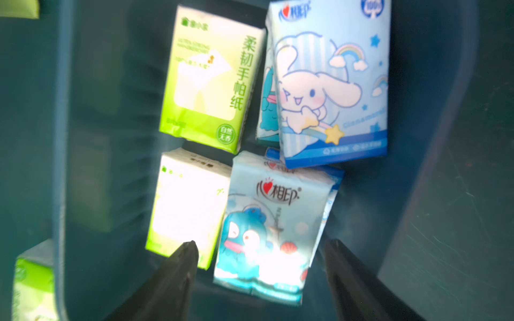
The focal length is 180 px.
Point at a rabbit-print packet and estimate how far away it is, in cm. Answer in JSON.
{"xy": [330, 83], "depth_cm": 8.7}
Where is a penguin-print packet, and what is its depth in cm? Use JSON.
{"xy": [272, 222], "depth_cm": 9.8}
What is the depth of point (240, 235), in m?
0.101
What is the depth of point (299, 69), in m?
0.088
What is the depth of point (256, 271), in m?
0.103
